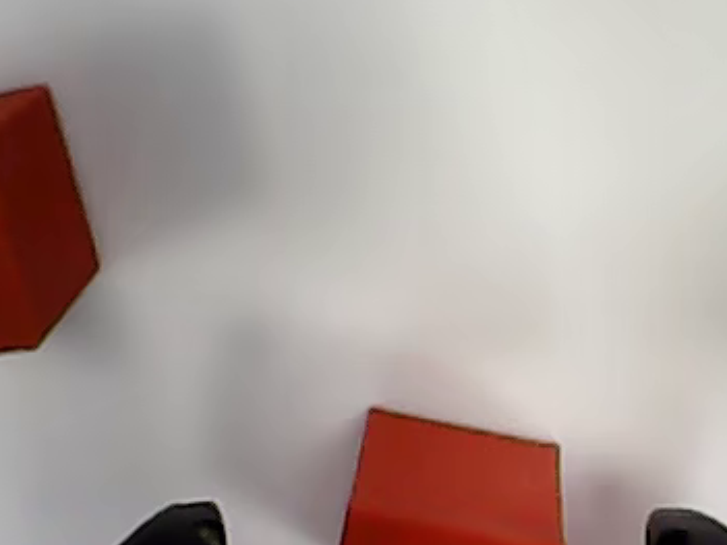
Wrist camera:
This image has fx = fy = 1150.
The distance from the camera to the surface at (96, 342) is 140mm.
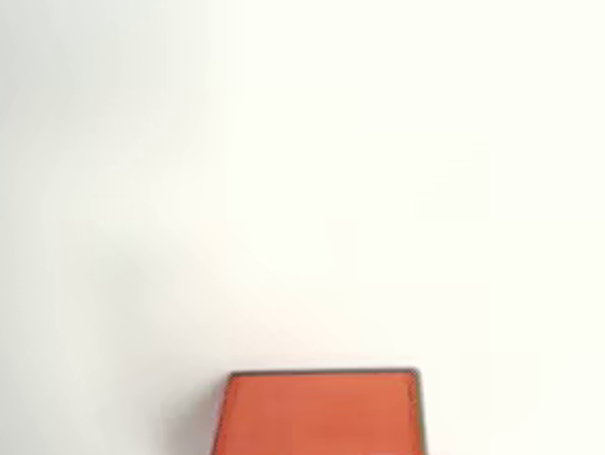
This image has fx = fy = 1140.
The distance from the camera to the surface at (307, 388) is 125mm.
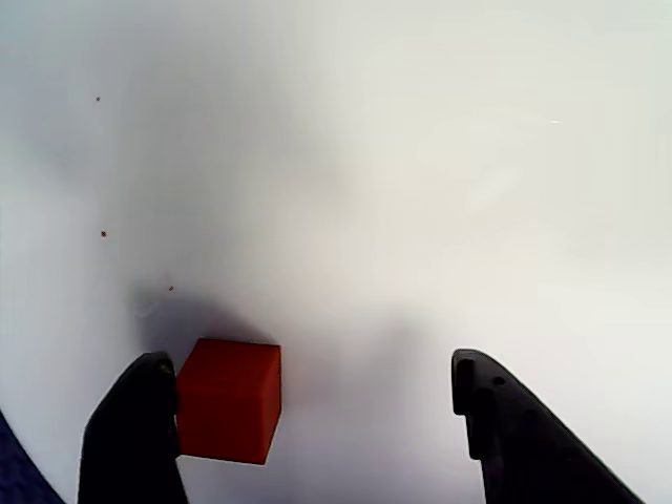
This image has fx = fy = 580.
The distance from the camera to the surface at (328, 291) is 142mm.
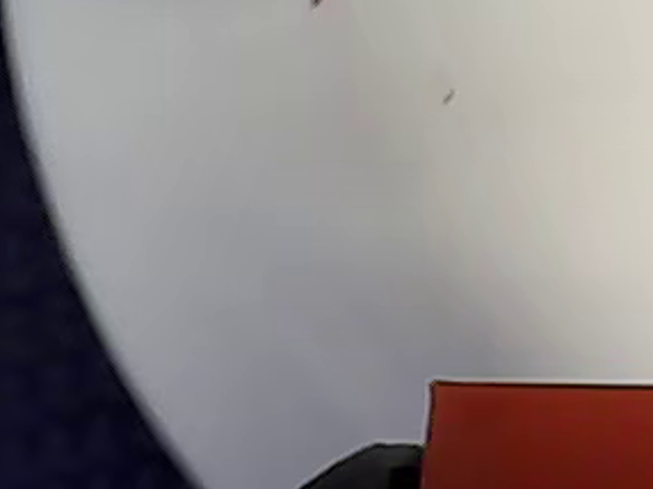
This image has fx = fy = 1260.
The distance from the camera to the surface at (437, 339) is 189mm.
